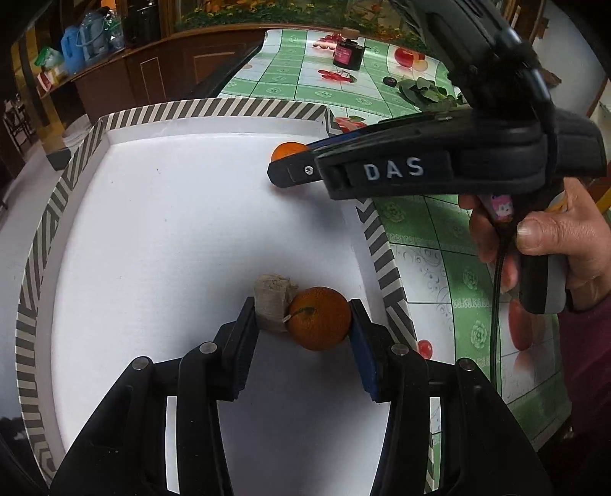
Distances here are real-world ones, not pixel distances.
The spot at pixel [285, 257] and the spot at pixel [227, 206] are 5 cm apart.
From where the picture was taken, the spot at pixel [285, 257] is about 14 cm away.
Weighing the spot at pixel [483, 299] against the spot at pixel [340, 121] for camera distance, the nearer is the spot at pixel [483, 299].
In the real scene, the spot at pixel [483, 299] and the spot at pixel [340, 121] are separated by 24 cm, point to point.
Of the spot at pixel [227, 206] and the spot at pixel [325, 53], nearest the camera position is the spot at pixel [227, 206].
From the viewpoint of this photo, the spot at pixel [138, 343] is 10 cm away.
